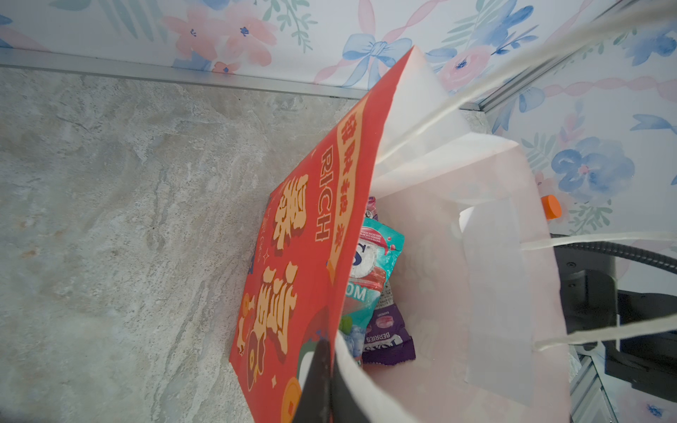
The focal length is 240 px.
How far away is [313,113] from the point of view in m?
0.430

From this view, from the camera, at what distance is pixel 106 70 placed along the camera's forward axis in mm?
303

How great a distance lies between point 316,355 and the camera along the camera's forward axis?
0.261 feet

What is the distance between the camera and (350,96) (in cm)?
49.4

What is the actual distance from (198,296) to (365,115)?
0.921ft

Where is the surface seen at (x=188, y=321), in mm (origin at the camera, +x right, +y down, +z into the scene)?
(-168, 113, 274)

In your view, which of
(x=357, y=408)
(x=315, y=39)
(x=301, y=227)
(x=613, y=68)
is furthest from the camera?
(x=613, y=68)

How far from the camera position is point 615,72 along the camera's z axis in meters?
0.543

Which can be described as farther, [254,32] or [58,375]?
[254,32]

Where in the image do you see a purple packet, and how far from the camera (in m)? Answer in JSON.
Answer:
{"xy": [388, 333], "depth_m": 0.237}

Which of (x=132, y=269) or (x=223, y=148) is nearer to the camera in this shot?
(x=132, y=269)

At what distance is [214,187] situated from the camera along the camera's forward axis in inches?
12.72

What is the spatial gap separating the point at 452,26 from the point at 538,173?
49.2cm

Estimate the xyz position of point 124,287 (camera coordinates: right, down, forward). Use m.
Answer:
(-0.226, 0.072, 0.257)

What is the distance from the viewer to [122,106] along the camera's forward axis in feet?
0.980

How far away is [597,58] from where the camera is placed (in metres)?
0.562

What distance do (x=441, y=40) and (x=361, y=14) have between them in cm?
20.0

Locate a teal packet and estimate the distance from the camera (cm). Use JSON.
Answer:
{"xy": [370, 263], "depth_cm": 20.7}

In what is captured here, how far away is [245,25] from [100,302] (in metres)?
0.366
